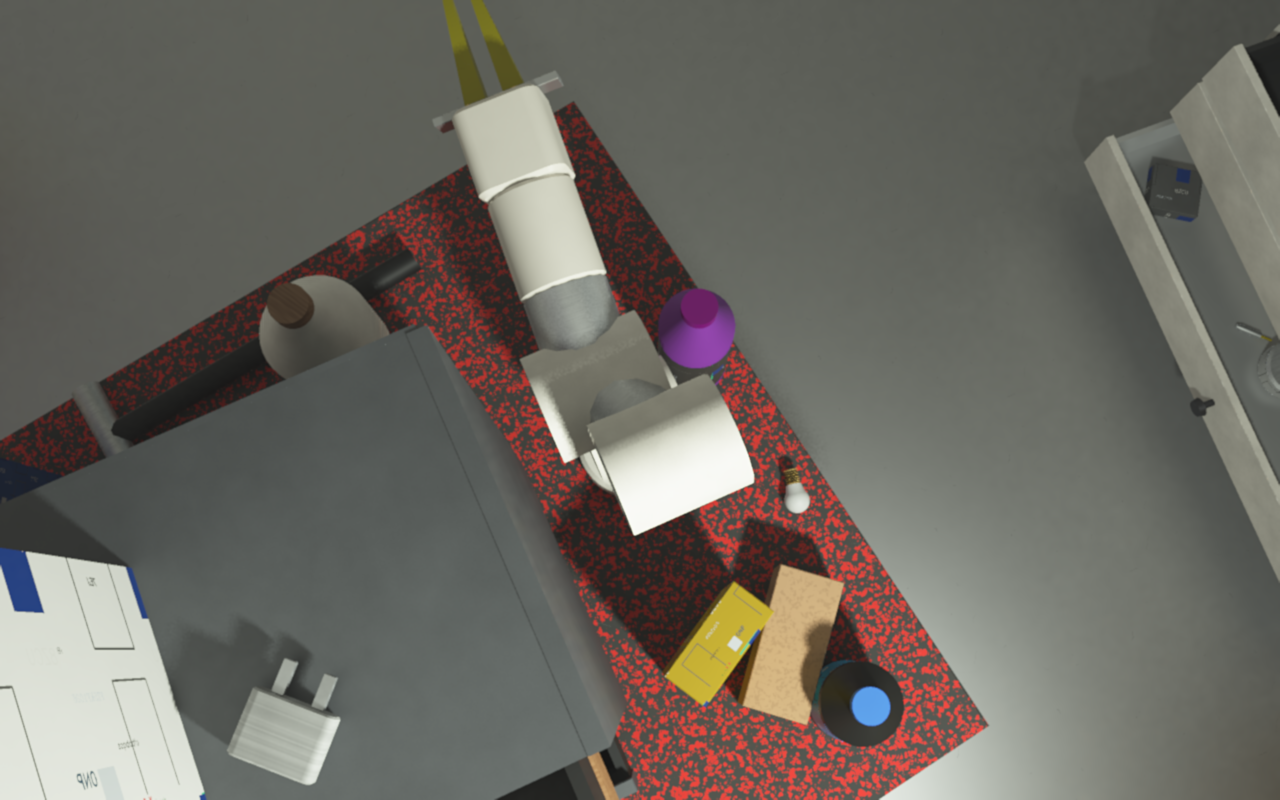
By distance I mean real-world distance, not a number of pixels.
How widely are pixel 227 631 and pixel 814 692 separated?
0.58 m

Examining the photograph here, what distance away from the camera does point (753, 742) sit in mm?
1154

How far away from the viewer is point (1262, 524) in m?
1.81

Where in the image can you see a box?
(717, 643)

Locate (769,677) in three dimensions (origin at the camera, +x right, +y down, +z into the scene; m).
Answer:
(0.112, 0.239, 1.101)

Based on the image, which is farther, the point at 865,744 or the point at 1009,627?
the point at 1009,627

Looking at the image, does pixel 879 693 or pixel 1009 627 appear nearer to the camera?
pixel 879 693

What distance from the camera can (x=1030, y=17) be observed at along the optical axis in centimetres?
211.4

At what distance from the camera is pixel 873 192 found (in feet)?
6.75

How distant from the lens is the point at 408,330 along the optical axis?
27.16 inches

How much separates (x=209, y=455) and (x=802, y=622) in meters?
0.59

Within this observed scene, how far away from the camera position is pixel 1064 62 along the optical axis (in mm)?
2098

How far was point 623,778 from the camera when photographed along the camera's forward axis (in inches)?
42.03

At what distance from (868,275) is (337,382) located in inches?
57.41

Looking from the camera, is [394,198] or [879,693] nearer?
[879,693]

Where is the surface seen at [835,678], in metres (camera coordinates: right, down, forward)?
(0.162, 0.231, 1.061)

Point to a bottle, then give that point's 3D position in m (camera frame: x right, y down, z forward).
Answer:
(696, 335), at (0.046, -0.053, 1.048)

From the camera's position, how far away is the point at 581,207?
87.6 centimetres

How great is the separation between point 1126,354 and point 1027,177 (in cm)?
32.4
